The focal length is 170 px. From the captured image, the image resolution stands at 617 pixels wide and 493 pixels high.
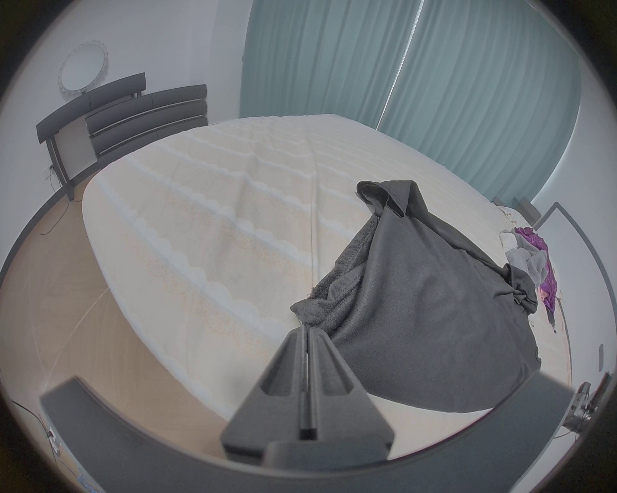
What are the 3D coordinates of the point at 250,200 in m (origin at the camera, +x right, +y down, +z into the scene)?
(-0.075, -0.061, 0.208)

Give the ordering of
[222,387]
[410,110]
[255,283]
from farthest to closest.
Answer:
[410,110], [255,283], [222,387]

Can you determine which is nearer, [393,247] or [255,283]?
[255,283]

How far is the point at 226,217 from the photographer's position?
17.9 centimetres

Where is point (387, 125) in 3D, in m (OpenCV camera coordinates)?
(0.682, -1.046, 1.147)

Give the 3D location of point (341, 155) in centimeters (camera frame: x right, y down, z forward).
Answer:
(8.5, -23.2, 38.7)

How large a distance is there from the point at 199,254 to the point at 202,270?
0.77 inches

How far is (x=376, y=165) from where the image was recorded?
1.330 feet

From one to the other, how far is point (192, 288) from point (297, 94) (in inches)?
76.13

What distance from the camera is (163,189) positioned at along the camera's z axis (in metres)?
0.19

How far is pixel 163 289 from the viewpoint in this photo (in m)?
0.12

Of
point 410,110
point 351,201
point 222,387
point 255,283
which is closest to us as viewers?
point 222,387

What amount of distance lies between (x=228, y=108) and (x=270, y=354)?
2458 millimetres

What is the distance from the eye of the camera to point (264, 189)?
229 mm

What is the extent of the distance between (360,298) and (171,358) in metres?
0.16

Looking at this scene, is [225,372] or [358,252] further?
[358,252]

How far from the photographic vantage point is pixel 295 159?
0.31 meters

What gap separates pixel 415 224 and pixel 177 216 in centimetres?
33.6

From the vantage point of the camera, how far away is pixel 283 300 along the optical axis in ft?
0.46

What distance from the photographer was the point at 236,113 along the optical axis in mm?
1666

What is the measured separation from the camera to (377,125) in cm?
119.2

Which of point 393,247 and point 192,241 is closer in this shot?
point 192,241

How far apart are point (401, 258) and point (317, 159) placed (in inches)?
10.60
